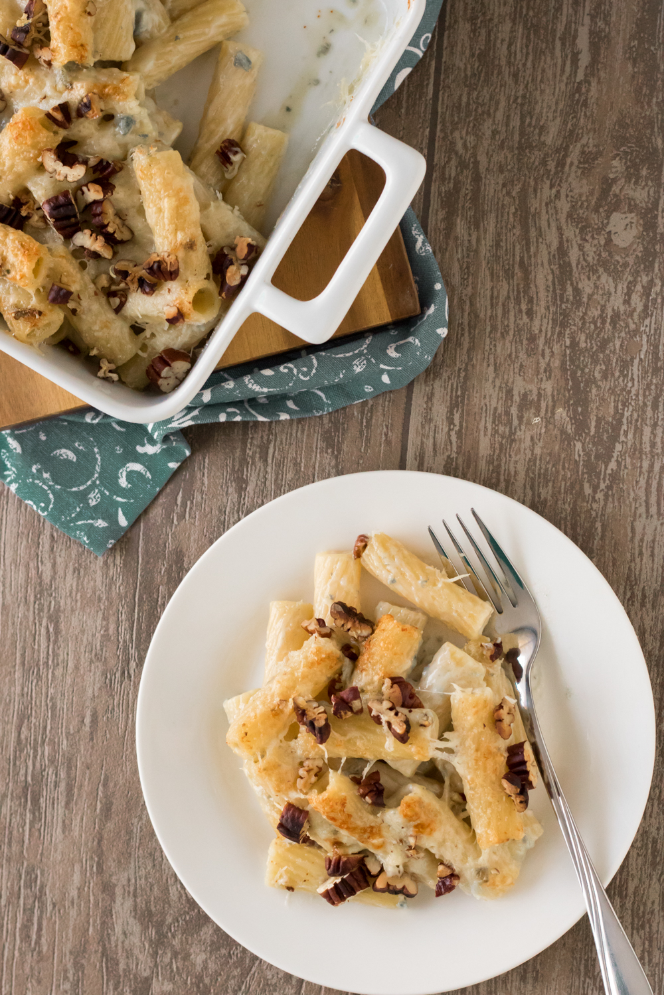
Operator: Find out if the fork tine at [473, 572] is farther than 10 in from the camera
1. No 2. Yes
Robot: 2
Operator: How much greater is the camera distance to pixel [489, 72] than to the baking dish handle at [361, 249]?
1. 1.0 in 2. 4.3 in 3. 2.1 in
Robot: 2
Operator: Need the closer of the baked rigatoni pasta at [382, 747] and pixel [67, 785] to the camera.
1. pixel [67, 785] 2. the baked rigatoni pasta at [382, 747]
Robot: 2
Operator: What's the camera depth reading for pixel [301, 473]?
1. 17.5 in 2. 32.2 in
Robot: 1
